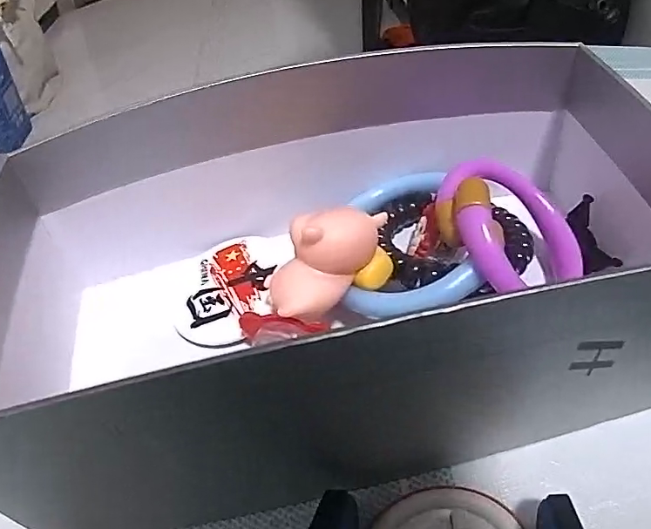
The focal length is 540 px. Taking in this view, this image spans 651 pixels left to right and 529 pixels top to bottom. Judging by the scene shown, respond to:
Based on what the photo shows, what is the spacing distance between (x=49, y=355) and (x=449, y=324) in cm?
12.7

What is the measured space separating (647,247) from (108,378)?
16.3 centimetres

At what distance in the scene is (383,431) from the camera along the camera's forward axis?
0.103m

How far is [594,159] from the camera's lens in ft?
0.492

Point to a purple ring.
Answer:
(540,210)

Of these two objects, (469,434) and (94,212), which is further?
(94,212)

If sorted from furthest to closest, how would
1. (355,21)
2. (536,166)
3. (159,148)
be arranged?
1. (355,21)
2. (536,166)
3. (159,148)

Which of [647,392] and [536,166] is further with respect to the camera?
[536,166]

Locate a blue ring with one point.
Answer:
(420, 300)

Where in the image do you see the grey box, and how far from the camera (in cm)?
[359, 404], 9.3 cm

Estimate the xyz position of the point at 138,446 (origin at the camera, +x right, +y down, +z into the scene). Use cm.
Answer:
(-3.6, 3.1, 9.1)

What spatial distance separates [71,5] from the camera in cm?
204.9

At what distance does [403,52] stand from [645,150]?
0.238ft

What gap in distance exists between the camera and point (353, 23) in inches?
54.88

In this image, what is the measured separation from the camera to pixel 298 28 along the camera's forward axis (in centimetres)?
140.5

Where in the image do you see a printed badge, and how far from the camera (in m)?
(224, 304), 0.162 m

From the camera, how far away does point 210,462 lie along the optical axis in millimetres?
99

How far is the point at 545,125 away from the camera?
6.59 inches

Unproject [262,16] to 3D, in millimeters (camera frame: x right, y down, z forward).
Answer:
(-220, -752, 1507)

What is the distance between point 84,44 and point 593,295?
6.519 ft

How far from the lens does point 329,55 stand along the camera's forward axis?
49.20 inches
